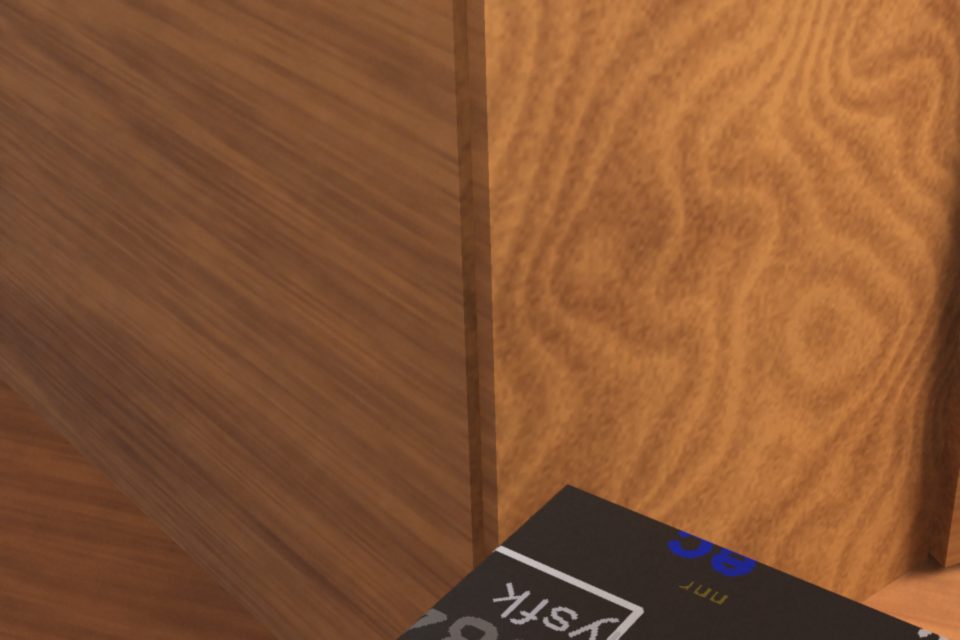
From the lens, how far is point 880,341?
0.471 m

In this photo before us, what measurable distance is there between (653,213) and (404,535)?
10.5 centimetres

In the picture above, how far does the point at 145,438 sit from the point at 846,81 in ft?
0.837

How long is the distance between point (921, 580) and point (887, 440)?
6.3cm

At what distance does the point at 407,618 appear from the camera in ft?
1.453

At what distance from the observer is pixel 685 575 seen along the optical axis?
0.845 feet

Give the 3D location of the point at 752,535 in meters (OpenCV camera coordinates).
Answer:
(0.075, 0.059, 0.469)

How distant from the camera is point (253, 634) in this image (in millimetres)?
520

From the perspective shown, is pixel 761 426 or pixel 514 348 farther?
pixel 761 426

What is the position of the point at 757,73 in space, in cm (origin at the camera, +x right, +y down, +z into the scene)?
(6.3, -5.6, 39.0)

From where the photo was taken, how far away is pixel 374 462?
0.426m

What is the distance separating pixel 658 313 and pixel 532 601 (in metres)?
0.159

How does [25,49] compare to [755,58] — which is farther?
[25,49]

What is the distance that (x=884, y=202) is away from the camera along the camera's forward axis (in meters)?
0.445

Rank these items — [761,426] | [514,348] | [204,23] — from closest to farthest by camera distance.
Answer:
1. [514,348]
2. [204,23]
3. [761,426]

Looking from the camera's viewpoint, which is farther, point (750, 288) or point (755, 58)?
point (750, 288)

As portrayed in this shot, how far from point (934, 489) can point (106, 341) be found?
0.263 meters

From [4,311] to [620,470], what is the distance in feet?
0.939

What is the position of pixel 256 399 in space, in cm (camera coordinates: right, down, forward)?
(-6.1, 2.2, 46.9)

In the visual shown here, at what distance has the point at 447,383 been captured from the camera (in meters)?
0.384

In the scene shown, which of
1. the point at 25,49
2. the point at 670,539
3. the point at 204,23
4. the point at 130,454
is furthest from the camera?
the point at 130,454

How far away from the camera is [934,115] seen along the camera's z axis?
444mm

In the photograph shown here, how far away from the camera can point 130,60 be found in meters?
0.455
